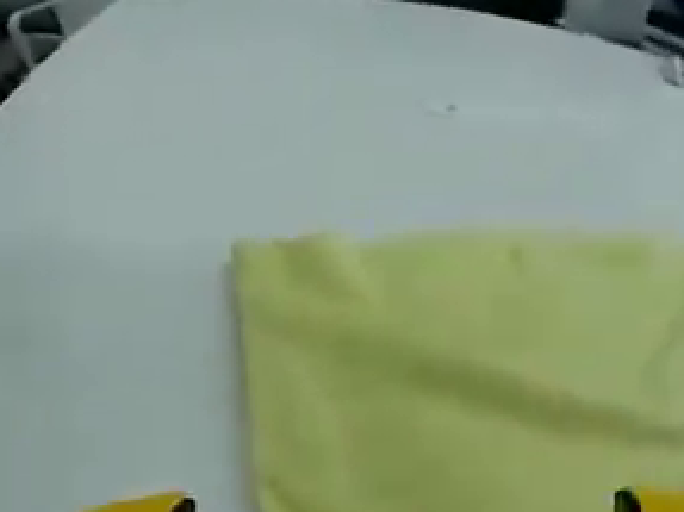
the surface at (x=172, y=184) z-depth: 33.9cm.
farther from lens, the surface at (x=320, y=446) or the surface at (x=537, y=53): The surface at (x=537, y=53).
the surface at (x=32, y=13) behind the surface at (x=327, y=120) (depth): 92.1cm.
